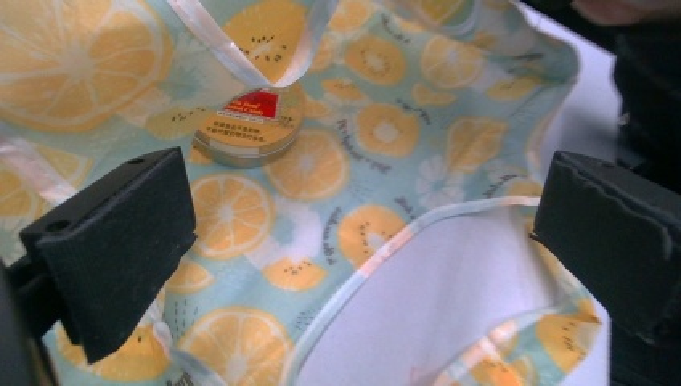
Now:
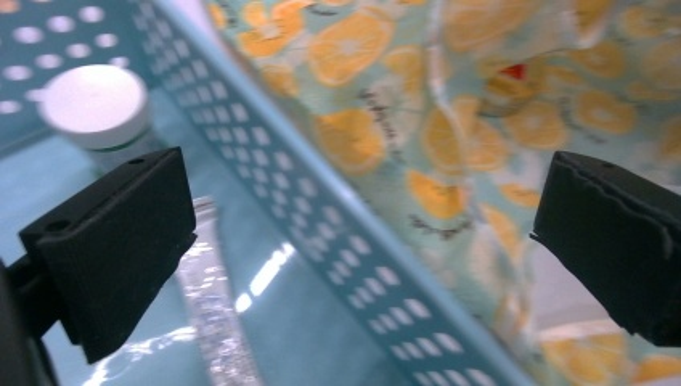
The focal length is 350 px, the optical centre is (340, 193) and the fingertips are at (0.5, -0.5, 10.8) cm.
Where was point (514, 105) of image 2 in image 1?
[273, 150]
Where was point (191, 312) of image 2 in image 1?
out of view
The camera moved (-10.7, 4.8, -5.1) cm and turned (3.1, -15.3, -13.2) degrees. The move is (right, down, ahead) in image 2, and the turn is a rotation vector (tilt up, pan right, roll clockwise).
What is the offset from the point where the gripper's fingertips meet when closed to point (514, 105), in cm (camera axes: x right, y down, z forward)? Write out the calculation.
Same point in image 1: (273, 150)
Lens distortion: small
Without the rotation = (273, 150) rotated by (-3.1, 15.3, 13.2) degrees = (376, 166)
Parallax in x = 376 - 514 = -138 px
Pixels from centre = 376 - 340 = 36 px
Depth = (focal length × move right - pixels from centre × move ahead) / parallax = (350 × (-10.7) - 36 × (-5.1)) / (-138) = (-3745 - (-183.6)) / (-138) = -3561.4 / (-138) = 25.8 cm
Right of the camera = (x - centre x) × depth / focal length = (514 - 340) × 25.8 / 350 = 12.8 cm
Down from the camera = (y - centre y) × depth / focal length = (105 - 193) × 25.8 / 350 = -6.5 cm
Offset = (right, down, depth) - fingertips = (12.8, -6.5, 25.8) - (0.5, -0.5, 10.8) = (12.3, -6.0, 15.0) cm
Between the fingers? no
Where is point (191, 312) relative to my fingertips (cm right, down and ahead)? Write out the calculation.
Same point in image 1: out of view, so can't triangulate
Depth by eye ≈ 15.5 cm
Right of the camera = (x - centre x) × depth / focal length = (191 - 340) × 15.5 / 350 = -6.6 cm
Down from the camera = (y - centre y) × depth / focal length = (312 - 193) × 15.5 / 350 = 5.3 cm
Offset = (right, down, depth) - fingertips = (-6.6, 5.3, 15.5) - (0.5, -0.5, 10.8) = (-7.1, 5.8, 4.7) cm
Between the fingers? no
